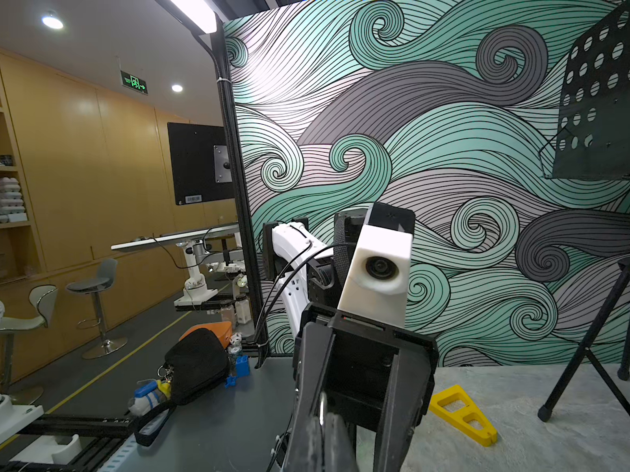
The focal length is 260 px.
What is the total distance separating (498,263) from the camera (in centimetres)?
69.8

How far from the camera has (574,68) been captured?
0.579m

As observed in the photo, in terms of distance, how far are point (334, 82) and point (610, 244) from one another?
79.1 cm

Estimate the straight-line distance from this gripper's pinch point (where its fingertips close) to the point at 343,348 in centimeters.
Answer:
8.8

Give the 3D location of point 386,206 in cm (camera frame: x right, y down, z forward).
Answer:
(4.6, -1.8, 17.0)

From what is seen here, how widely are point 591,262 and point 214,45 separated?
111.1cm

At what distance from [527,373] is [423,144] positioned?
59.8 cm

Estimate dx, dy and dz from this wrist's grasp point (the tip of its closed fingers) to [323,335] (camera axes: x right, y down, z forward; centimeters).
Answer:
(-0.1, 1.0, 7.6)

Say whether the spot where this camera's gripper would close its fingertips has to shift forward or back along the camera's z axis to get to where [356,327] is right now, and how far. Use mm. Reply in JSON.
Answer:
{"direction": "forward", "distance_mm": 85}

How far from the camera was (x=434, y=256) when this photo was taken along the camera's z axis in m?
0.726

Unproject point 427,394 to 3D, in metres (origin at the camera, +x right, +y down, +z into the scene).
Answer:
(0.071, 0.094, 0.168)

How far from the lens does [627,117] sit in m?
0.421

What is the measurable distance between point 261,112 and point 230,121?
0.306ft

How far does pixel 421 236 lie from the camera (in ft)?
2.373

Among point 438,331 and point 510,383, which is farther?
point 438,331

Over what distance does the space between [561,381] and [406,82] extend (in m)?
0.697

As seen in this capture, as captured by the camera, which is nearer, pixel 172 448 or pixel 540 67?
pixel 172 448

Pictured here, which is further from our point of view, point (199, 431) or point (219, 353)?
point (219, 353)

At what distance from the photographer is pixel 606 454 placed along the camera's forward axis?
1.433 ft

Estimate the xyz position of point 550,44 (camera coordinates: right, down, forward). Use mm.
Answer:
(553, -419, 605)

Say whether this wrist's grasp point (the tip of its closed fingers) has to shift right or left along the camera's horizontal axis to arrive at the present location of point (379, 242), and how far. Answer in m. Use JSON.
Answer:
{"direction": "right", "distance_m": 0.032}

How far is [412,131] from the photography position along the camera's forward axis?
686 millimetres

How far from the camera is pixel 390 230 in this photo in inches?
6.37

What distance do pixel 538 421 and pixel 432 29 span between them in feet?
2.726

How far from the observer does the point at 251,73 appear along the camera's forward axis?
730mm
